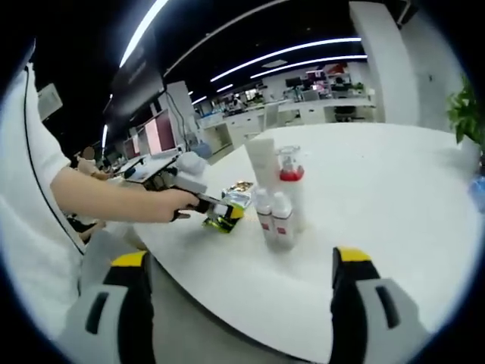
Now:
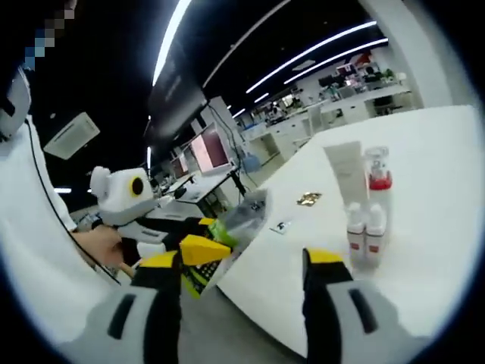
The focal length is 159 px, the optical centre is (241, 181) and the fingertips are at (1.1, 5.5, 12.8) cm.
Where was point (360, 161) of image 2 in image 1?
[273, 155]
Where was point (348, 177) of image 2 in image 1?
[263, 168]
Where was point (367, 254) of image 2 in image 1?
[277, 235]
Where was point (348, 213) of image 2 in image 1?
[256, 196]
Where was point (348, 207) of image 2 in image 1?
[256, 191]
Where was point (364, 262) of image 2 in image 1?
[276, 242]
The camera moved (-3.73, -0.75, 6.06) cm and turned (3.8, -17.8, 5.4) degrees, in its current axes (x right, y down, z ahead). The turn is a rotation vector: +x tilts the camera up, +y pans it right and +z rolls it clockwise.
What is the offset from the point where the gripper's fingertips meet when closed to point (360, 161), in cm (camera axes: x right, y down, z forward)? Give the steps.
In image 1: (273, 155)
Lens distortion: too large to triangulate
Depth ~ 17.2 cm
Right of the camera ~ 16.4 cm
Down from the camera ~ -2.7 cm
Offset = (right, down, depth) - fingertips = (16.4, -2.7, 17.2) - (1.1, 5.5, 12.8) = (15.3, -8.2, 4.4) cm
Between the fingers? no
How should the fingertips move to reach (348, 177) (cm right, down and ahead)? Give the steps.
In image 1: (263, 168)
Lens distortion: too large to triangulate
Depth ~ 19.3 cm
Right of the camera ~ 15.7 cm
Down from the camera ~ -0.6 cm
Offset = (right, down, depth) - fingertips = (15.7, -0.6, 19.3) - (1.1, 5.5, 12.8) = (14.6, -6.1, 6.5) cm
Between the fingers? no
